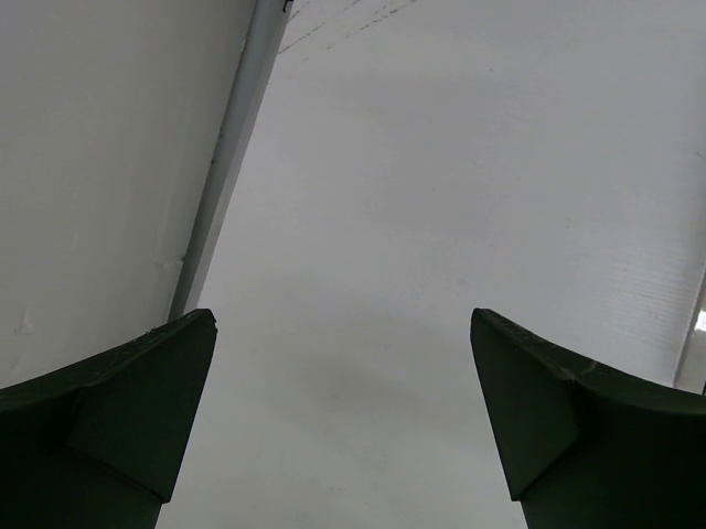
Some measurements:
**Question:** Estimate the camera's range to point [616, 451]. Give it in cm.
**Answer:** The camera is 6.7cm from point [616, 451].

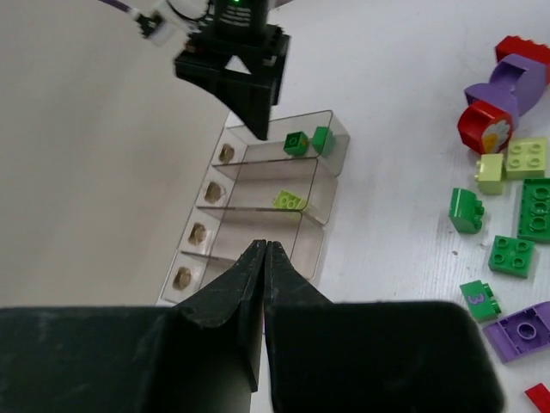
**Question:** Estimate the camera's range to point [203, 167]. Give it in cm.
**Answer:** The camera is 69.7cm from point [203, 167].

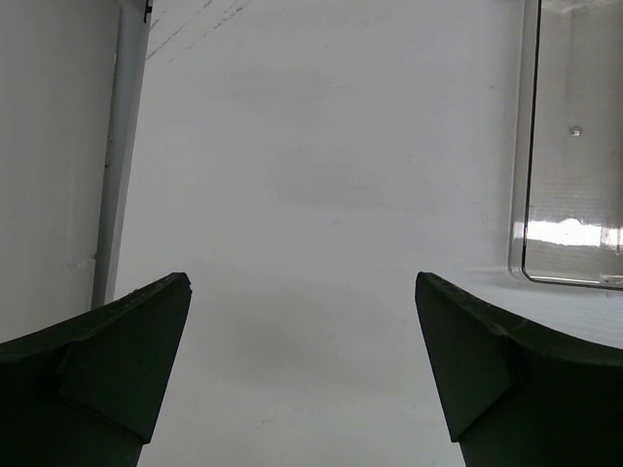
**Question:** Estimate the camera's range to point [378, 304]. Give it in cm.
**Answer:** The camera is 32.1cm from point [378, 304].

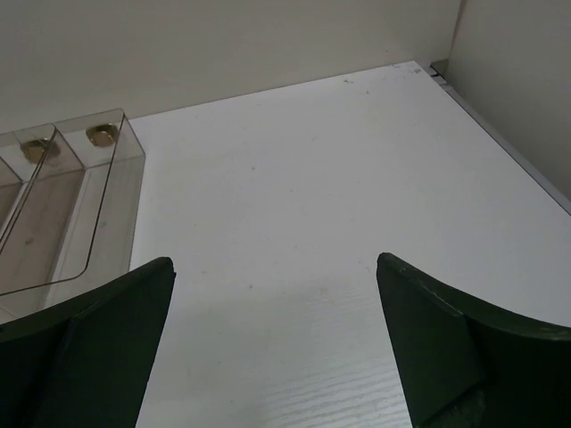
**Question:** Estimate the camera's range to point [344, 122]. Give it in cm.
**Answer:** The camera is 43.8cm from point [344, 122].

